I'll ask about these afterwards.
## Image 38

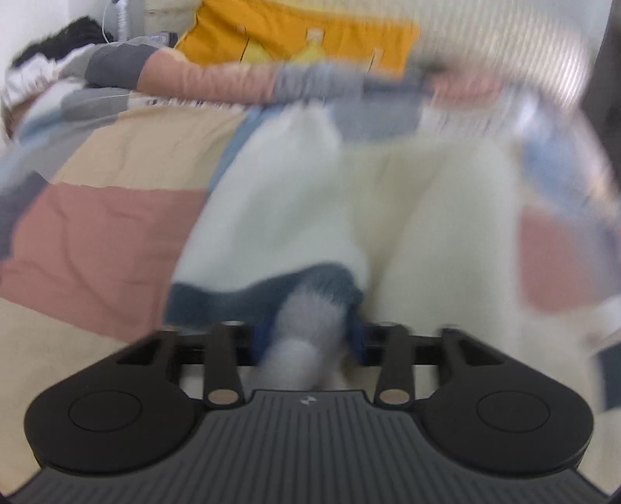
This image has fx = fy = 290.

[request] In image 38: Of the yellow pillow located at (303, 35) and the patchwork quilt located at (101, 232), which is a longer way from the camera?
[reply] the yellow pillow
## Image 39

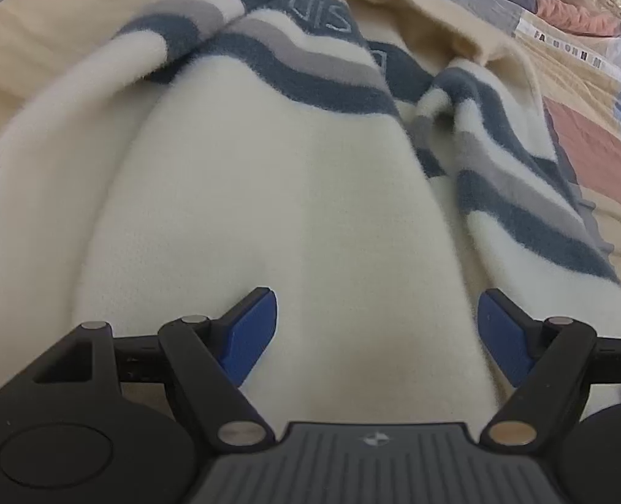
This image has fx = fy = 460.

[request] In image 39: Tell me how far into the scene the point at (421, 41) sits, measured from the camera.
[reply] 17.6 inches
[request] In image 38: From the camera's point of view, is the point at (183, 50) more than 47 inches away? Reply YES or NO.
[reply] NO
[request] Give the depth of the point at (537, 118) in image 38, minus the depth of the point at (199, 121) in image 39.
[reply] 12.2 inches
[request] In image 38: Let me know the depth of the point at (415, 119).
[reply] 19.0 inches
